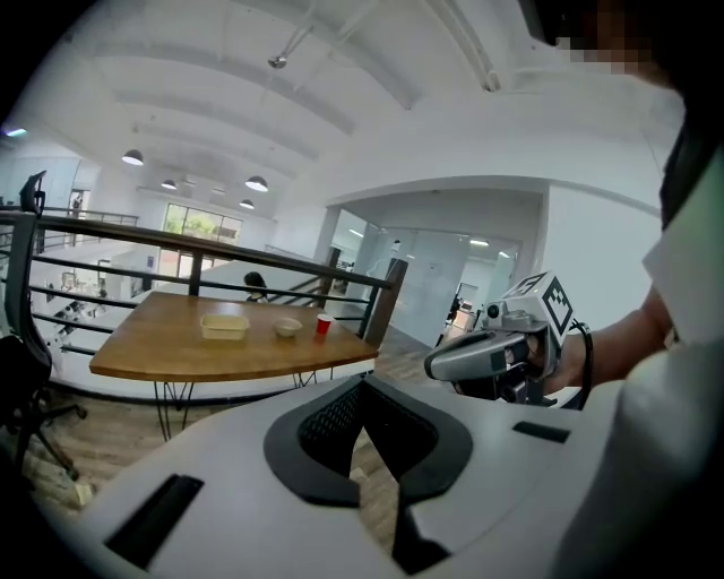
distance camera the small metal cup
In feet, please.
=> I'd need a view that shows the small metal cup, and this one doesn't.
Point to the small bowl, then give the depth in feet.
=> [287, 329], 2.1 ft
Where in the image do you see the red cup, and how far from the camera (in feet)?
=> [324, 323], 2.6 ft
